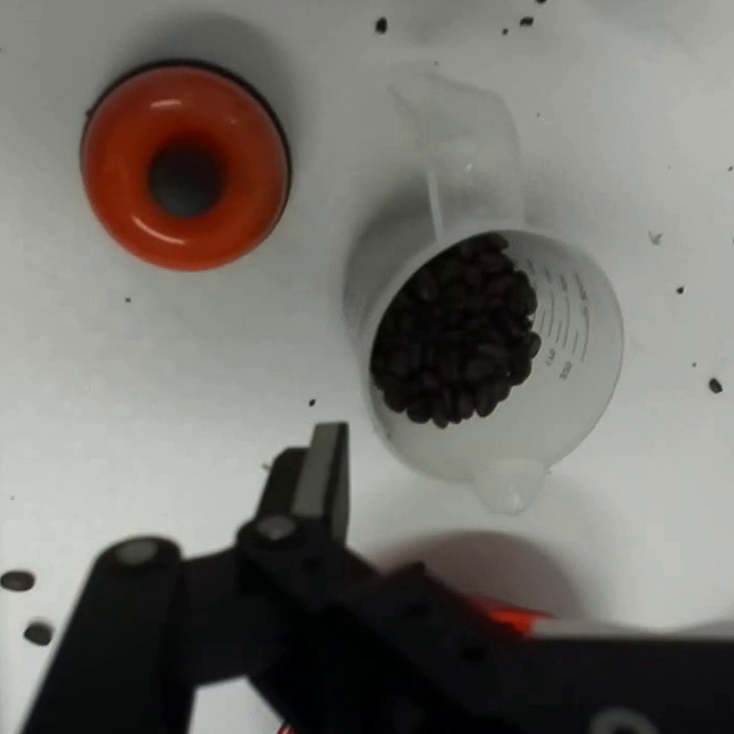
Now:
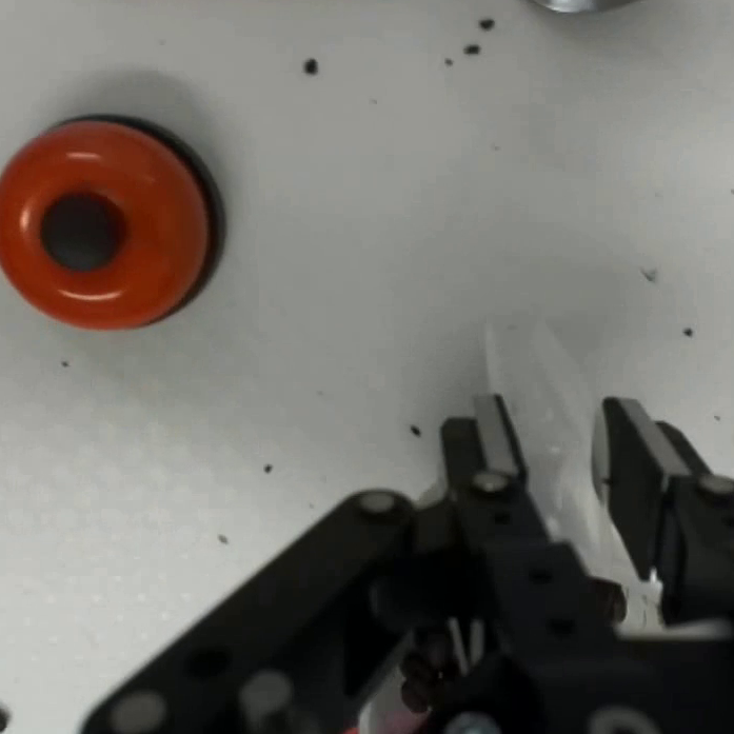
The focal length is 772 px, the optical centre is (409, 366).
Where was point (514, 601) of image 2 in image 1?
on the gripper
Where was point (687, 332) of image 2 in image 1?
[679, 290]
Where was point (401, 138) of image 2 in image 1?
[457, 101]
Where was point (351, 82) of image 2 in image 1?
[417, 44]
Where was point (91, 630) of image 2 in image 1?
hidden
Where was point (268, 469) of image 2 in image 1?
[312, 403]
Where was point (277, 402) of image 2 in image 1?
[325, 342]
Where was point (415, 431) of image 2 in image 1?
hidden
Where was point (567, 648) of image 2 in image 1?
on the gripper
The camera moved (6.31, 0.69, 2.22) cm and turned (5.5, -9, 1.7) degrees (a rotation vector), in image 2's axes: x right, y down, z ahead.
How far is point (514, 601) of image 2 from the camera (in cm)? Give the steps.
Match in image 1: it moves with the camera, so can't triangulate
Depth by eye ≈ 9.4 cm
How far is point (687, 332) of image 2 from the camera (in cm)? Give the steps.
Match in image 1: (679, 290)
Lens distortion: small
Corrected for the turn = (679, 290) rotated by (-5.5, 9, -1.7) degrees = (821, 351)
Shift in x = 821 − 687 = 134 px
Pixels from centre = 821 − 409 = 412 px
Depth = (focal length × move right − pixels from centre × move ahead) / shift = (772 × 6.31 − 412 × 2.22) / 134 = (4871.32 − 914.64) / 134 = 3956.68 / 134 = 29.5 cm
